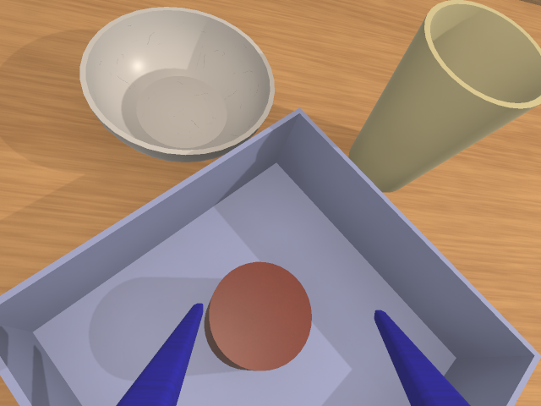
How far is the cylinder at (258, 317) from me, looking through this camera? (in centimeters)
16.4

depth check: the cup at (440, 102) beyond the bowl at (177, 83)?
No.

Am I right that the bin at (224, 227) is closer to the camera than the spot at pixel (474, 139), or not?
No.

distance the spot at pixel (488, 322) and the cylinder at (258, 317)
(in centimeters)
11.6

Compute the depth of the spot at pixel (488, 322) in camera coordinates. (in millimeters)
180

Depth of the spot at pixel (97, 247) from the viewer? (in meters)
0.150

